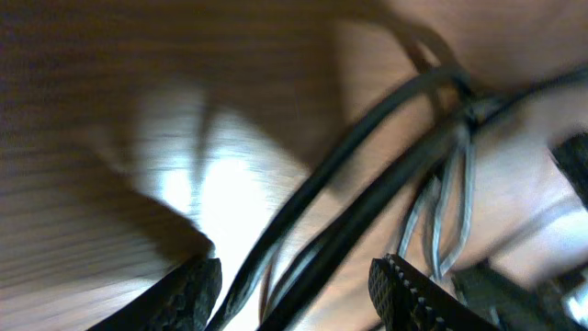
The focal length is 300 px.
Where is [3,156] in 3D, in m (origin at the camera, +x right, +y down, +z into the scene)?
(-0.057, -0.002, 0.057)

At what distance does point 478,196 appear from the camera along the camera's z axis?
0.165m

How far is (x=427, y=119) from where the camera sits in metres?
0.109

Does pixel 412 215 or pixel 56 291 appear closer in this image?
pixel 56 291

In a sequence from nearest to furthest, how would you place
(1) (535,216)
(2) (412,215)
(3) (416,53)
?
1. (3) (416,53)
2. (2) (412,215)
3. (1) (535,216)

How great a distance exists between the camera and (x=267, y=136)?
0.081 metres

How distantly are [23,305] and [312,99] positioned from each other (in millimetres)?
92

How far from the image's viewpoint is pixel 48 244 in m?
0.070

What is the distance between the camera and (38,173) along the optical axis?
0.061 m

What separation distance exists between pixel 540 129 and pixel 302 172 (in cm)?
14.6

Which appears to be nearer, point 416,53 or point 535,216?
point 416,53

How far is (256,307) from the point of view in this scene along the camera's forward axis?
11.8cm

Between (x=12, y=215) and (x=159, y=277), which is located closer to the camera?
(x=12, y=215)

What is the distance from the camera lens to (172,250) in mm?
86

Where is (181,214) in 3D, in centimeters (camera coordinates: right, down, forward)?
(-3.1, 1.3, 8.1)

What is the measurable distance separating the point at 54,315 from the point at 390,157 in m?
0.114

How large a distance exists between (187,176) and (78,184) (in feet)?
0.077

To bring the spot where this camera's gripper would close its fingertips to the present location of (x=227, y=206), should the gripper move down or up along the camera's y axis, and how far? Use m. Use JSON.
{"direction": "up", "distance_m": 0.022}

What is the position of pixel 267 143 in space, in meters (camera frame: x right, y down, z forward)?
(-0.008, -0.006, 0.082)

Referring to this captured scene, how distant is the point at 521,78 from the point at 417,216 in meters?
0.073

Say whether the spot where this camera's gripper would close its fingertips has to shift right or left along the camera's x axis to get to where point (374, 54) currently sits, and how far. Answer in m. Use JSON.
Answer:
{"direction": "right", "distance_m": 0.022}

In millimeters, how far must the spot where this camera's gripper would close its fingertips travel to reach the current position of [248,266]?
17

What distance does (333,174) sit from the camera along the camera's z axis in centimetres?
9.8

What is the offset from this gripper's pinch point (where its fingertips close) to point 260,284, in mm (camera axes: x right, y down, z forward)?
(-12, 10, 15)

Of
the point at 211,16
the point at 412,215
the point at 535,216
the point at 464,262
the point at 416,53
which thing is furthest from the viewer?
the point at 535,216

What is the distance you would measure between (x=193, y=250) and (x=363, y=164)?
0.062 meters

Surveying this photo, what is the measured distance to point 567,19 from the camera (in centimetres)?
11.8
